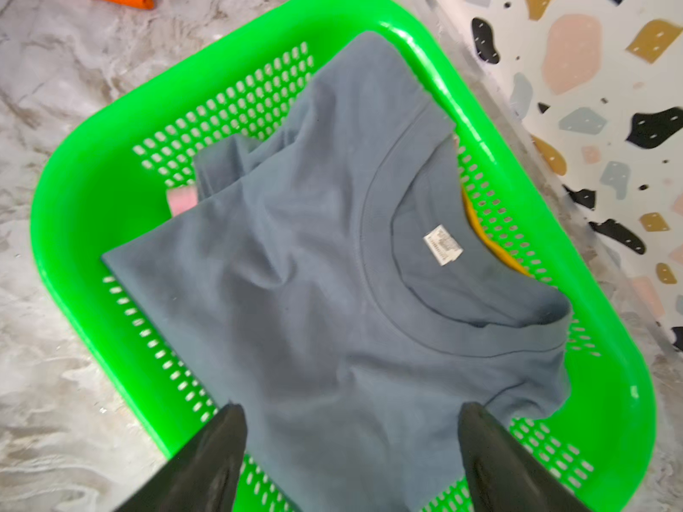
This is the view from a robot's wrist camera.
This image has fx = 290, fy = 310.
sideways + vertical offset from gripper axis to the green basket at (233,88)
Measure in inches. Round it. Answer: 3 in left / 4 in up
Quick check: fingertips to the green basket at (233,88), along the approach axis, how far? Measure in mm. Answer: 142 mm
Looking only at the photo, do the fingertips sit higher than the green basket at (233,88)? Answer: No
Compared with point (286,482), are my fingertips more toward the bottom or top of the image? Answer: Top
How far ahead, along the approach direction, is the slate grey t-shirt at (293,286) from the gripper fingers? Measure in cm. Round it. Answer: 11 cm
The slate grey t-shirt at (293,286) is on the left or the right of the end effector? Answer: Left
